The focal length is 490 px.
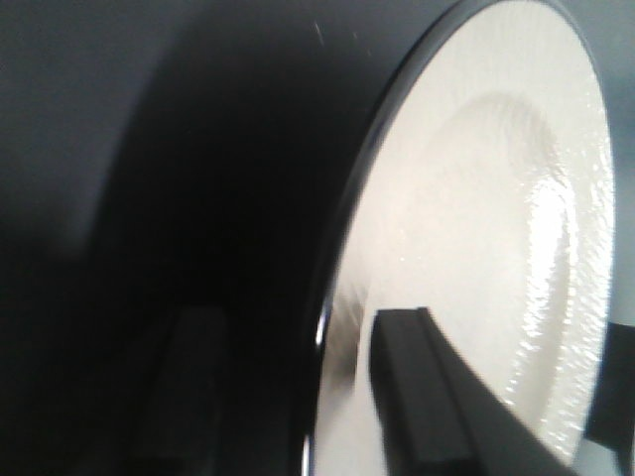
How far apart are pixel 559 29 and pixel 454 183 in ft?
0.19

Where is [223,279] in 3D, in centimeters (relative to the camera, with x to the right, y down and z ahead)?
(-2.2, 1.7, 13.5)

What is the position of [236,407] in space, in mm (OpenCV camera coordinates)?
(-20, 56, 146)

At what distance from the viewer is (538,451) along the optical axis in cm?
6.5

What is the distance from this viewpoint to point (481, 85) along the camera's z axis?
144 mm

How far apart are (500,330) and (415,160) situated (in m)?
0.12

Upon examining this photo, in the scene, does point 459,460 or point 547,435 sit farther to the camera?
point 547,435

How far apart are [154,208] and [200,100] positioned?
3.1cm

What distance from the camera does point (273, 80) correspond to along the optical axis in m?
0.14

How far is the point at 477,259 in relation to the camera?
192 mm

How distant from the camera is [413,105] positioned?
11.8 centimetres

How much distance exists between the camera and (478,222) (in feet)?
0.61

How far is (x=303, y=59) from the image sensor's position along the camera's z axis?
0.15 metres

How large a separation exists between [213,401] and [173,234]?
49 millimetres

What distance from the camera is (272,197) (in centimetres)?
14.4

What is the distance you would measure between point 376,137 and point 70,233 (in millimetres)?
68

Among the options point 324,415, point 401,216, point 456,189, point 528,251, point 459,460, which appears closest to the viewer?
point 459,460

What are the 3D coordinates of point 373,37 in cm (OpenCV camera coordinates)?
(2.3, -6.0, 16.5)

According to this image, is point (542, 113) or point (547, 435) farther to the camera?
point (547, 435)

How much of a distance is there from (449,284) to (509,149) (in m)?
0.06

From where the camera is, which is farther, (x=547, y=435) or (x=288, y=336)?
(x=547, y=435)

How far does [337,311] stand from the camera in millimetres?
106

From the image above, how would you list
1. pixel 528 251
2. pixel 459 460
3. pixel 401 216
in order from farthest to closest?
pixel 528 251, pixel 401 216, pixel 459 460
